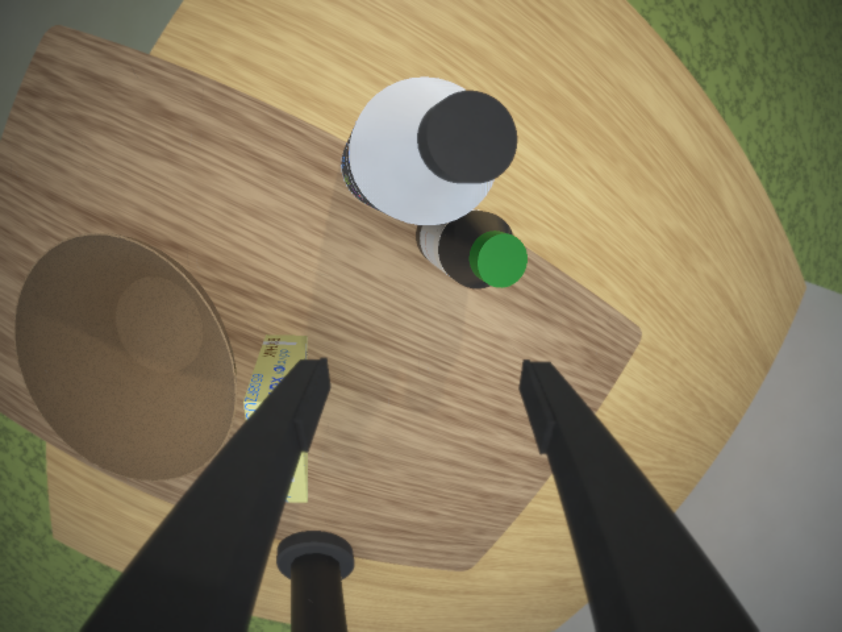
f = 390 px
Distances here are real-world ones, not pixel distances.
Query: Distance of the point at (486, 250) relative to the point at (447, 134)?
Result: roughly 10.0 cm
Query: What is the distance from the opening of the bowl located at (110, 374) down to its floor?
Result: roughly 8.6 cm
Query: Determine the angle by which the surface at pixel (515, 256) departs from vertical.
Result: roughly 90°
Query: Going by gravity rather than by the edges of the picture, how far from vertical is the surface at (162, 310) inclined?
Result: roughly 90°
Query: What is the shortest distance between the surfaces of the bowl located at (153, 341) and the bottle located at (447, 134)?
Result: roughly 10.2 cm
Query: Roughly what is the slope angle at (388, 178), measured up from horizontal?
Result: roughly 60°
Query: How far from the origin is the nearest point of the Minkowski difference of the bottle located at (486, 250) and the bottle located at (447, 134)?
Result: roughly 1.4 cm
